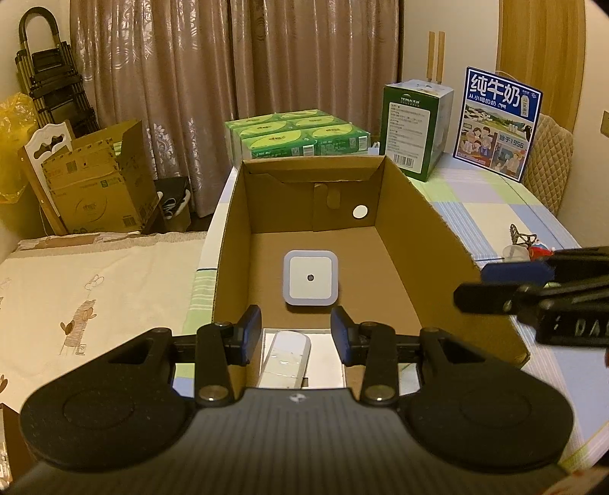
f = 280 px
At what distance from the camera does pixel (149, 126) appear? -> 1.410m.
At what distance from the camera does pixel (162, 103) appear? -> 1.335m.
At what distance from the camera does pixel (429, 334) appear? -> 0.091m.
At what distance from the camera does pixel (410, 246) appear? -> 0.339m.
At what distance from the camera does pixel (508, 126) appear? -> 0.565m.
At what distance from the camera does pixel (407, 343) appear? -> 0.092m.
